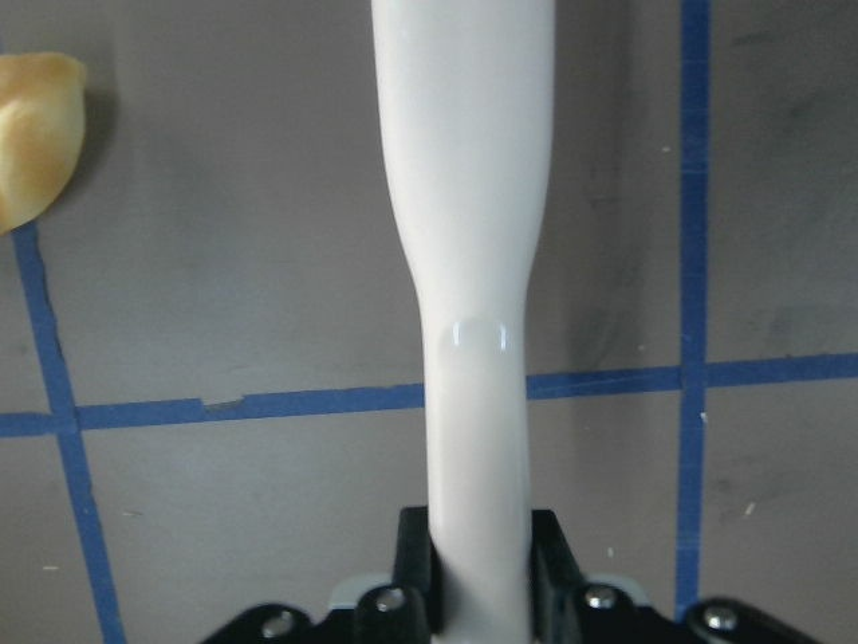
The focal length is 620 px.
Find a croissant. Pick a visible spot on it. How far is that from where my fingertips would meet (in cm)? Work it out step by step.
Where the fingertips would meet: pixel (478, 548), depth ≈ 16.0 cm
Croissant: pixel (43, 120), depth ≈ 19.5 cm
Ahead = object depth - fingertip depth = 19.5 - 16.0 = 3.5 cm
Right of the fingertips ≈ -13.4 cm
Down from the fingertips ≈ -12.2 cm
Straight-line distance = sqrt(ahead^2 + right^2 + down^2) = sqrt(3.5^2 + (-13.4)^2 + (-12.2)^2) = 18.5 cm
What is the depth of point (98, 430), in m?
0.244
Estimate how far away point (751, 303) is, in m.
0.232
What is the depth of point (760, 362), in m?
0.238
